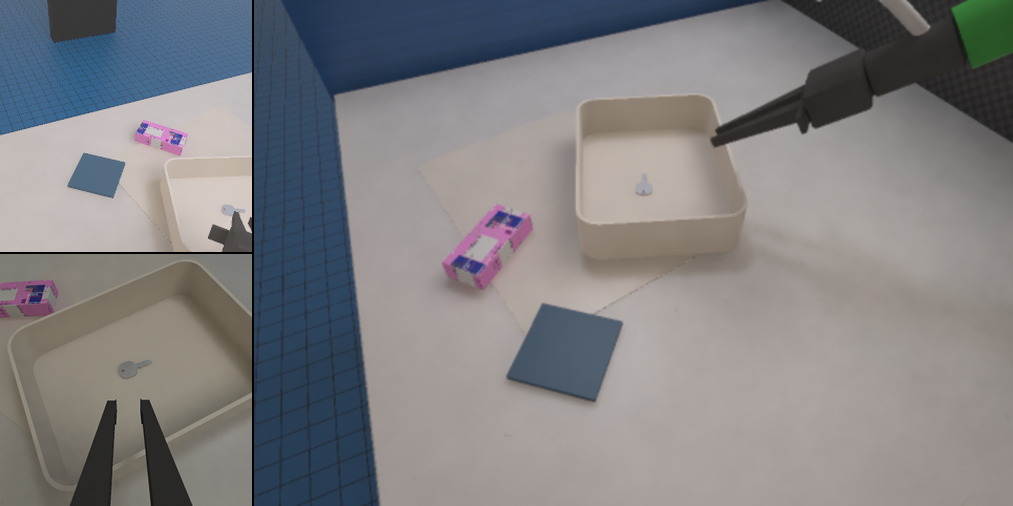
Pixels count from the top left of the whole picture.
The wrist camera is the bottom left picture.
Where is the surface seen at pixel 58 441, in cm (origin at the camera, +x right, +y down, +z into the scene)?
(-8.0, 7.2, 27.8)

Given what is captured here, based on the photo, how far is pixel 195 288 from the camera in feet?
1.105

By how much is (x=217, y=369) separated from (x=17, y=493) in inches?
10.91

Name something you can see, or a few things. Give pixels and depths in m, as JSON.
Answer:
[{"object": "key", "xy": [131, 368], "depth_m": 0.308}, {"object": "box", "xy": [19, 299], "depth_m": 0.360}, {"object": "bin", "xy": [137, 327], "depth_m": 0.342}]

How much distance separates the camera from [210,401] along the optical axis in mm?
280

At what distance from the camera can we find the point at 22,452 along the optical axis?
11.09 inches

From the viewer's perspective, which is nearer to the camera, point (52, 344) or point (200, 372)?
point (200, 372)

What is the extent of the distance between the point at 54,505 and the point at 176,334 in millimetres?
259

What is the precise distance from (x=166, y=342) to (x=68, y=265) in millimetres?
244

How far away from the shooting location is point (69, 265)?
426mm

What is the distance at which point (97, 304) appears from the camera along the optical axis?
308mm

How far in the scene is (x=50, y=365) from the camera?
1.078ft

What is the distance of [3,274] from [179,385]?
0.384 meters

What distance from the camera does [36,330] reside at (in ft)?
0.983

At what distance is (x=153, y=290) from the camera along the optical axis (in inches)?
13.13

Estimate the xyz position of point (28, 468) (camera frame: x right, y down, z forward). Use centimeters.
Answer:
(-11.2, 10.2, 27.2)
